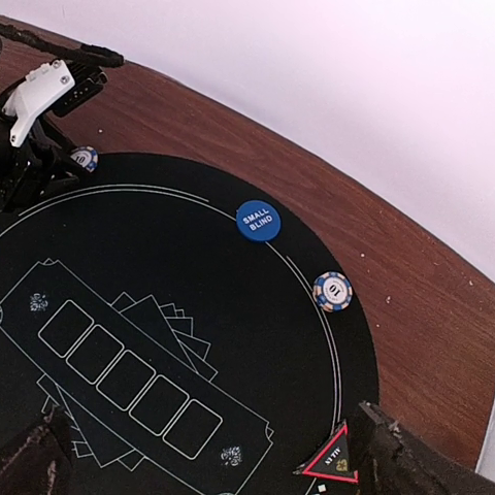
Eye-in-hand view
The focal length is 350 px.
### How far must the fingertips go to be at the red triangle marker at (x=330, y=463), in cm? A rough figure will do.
Around 25 cm, I'd say.

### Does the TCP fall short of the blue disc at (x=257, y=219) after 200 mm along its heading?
yep

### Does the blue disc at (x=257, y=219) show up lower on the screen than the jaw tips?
Nope.

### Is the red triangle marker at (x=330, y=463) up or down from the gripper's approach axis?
Move the gripper down.

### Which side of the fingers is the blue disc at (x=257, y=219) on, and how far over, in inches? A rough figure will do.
2 in to the right or so.

